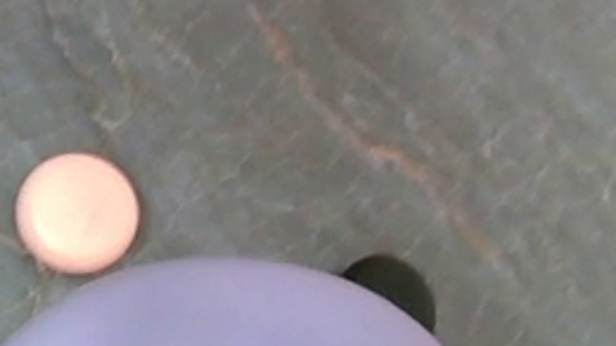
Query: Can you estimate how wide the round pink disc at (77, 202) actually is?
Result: To fit around the round pink disc at (77, 202), the fingers should spread 47 mm.
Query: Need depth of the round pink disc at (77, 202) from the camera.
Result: The image puts the round pink disc at (77, 202) at a depth of 369 mm.
